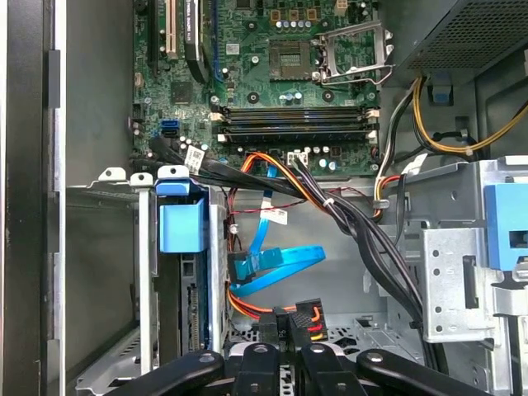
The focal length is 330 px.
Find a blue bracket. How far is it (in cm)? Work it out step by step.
Location: (506, 198)
Endpoints: (506, 183), (506, 270)
Apparent size = 270 − 183 = 87 px
Actual size ≈ 4.5 cm
Distance = focal length × actual size / apparent size = 330 × 4.5 / 87 = 17.1 cm
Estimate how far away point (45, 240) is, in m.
0.166
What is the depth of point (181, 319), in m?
0.184
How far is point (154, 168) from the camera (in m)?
0.269
